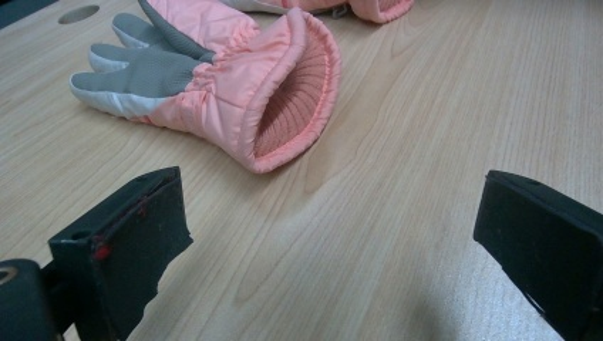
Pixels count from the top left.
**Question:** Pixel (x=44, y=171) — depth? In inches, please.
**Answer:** 7.6 inches.

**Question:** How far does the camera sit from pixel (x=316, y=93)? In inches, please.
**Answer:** 6.9 inches.

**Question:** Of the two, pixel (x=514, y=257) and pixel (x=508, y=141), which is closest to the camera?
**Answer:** Pixel (x=514, y=257).

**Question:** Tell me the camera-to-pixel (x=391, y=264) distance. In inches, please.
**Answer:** 4.9 inches.

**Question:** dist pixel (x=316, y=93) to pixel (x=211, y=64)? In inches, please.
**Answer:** 2.4 inches.

